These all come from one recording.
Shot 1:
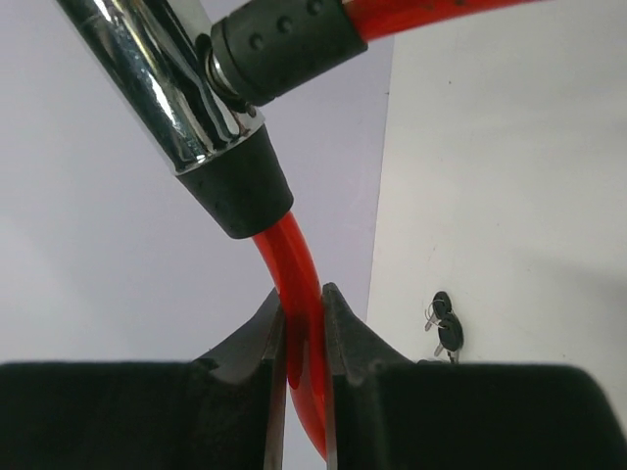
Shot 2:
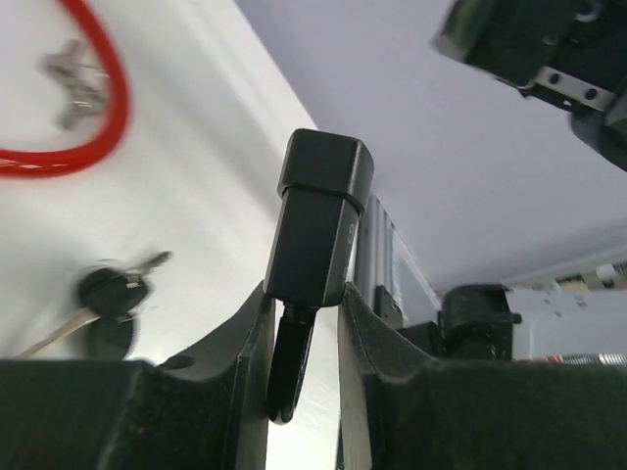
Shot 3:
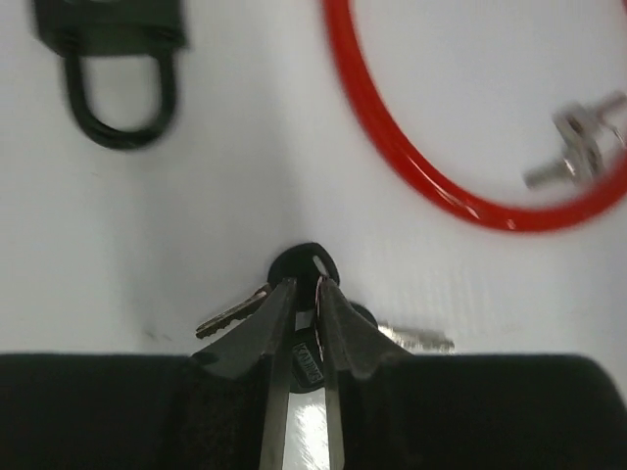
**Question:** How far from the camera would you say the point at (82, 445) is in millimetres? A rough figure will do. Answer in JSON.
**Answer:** {"estimate_mm": 30}

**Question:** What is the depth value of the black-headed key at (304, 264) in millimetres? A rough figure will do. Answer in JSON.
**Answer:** {"estimate_mm": 153}

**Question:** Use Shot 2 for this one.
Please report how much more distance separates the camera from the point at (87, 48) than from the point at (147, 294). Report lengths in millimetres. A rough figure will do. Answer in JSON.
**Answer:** {"estimate_mm": 48}

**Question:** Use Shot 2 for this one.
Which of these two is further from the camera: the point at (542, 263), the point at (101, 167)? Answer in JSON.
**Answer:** {"estimate": "point at (542, 263)"}

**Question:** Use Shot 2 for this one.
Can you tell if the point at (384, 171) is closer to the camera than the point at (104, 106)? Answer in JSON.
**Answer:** {"estimate": false}

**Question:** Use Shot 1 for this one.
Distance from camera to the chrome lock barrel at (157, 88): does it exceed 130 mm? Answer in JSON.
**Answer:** {"estimate": false}

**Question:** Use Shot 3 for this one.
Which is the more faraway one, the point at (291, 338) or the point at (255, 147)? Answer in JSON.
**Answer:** {"estimate": "point at (255, 147)"}

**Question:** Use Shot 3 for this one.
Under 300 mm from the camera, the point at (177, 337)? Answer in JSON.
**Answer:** {"estimate": true}

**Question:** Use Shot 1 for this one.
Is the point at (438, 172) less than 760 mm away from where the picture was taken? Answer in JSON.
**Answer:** {"estimate": true}

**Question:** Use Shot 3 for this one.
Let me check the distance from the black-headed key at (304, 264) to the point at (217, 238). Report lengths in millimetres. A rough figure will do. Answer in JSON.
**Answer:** {"estimate_mm": 37}

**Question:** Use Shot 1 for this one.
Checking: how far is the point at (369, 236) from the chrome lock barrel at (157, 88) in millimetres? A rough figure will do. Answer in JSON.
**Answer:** {"estimate_mm": 520}

